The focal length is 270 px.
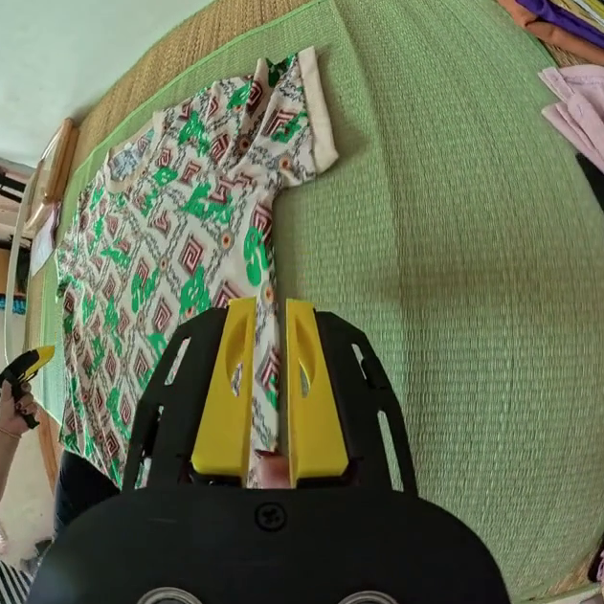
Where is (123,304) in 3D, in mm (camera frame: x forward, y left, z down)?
(380, 292, 3)

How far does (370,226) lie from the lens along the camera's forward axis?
229 millimetres

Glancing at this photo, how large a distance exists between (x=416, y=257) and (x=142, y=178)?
454 mm

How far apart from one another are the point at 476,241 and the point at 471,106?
0.140 m

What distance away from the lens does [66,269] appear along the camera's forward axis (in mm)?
533

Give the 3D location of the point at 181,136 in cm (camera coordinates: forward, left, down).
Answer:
(35.8, 18.8, -27.0)

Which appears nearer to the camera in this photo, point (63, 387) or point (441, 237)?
point (441, 237)

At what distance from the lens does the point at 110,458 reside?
35.2 centimetres

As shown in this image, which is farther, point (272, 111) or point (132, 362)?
point (132, 362)

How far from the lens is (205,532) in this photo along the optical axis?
0.038 m

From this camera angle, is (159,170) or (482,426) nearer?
(482,426)

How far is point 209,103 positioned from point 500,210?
0.409 m

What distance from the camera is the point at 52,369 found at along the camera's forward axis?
0.547 metres

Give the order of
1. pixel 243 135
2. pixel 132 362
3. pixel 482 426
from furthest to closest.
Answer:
pixel 132 362
pixel 243 135
pixel 482 426

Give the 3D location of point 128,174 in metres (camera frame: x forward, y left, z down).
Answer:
(0.417, 0.329, -0.251)

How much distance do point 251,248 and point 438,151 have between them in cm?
20.6

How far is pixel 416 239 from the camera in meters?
0.212

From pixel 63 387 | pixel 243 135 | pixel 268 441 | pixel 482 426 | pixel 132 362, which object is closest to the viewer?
pixel 482 426

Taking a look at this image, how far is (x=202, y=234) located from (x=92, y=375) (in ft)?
1.280

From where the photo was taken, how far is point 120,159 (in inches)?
17.18

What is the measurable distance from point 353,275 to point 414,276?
5.2 centimetres

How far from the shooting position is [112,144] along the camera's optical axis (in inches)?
18.88

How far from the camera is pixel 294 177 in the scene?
256 millimetres
